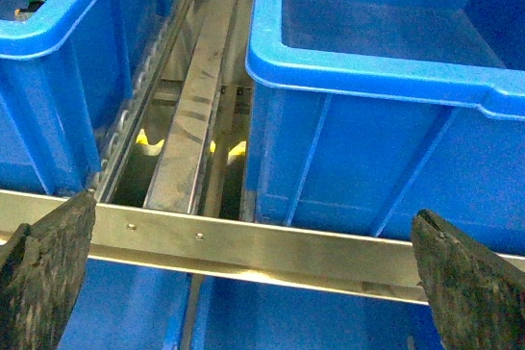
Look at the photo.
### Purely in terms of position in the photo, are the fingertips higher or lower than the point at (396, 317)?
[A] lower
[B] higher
B

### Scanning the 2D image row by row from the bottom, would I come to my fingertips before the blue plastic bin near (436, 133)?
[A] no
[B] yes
B

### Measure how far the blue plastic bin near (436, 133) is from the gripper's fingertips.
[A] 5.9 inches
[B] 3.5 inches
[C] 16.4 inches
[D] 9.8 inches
A

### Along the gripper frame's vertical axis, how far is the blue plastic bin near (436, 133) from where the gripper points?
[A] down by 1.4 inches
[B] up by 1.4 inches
A

